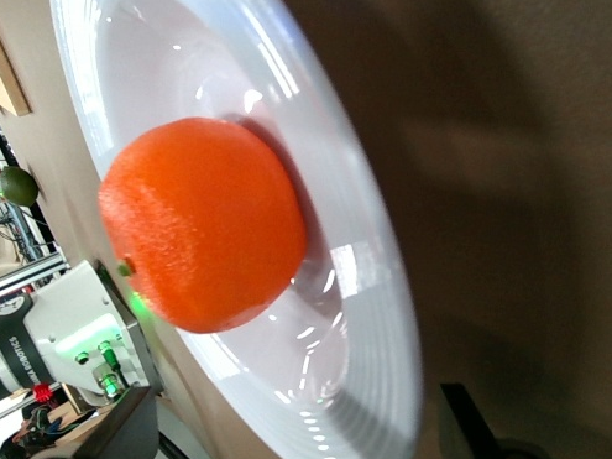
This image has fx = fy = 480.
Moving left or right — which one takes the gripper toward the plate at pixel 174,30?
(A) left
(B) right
A
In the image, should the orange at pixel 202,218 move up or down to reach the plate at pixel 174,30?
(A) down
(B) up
B
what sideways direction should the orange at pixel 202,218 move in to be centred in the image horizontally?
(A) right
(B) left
A
